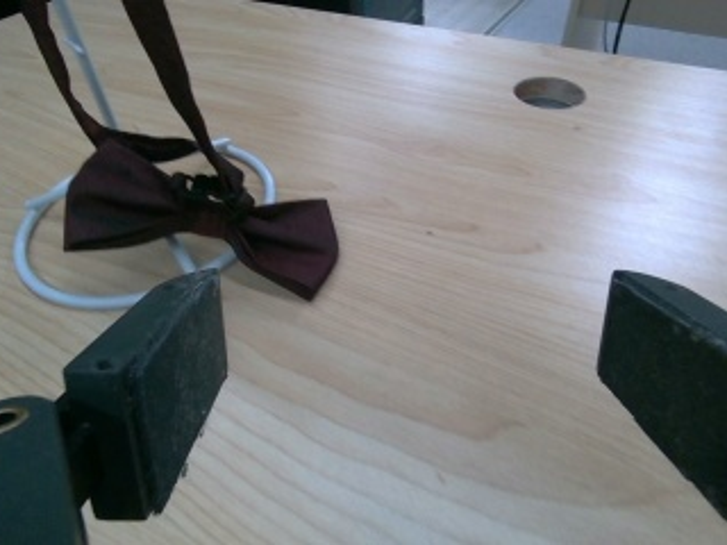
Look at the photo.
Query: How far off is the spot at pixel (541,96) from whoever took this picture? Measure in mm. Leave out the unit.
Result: 346
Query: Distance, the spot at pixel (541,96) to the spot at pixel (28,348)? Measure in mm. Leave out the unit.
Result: 339
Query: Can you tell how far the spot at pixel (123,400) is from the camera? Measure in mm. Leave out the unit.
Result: 64
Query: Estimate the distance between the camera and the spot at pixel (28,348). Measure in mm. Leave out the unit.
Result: 212
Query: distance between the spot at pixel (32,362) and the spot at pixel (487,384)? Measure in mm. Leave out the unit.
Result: 186
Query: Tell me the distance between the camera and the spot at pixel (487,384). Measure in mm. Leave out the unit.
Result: 189
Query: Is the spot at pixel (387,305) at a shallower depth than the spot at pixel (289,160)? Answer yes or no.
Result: yes
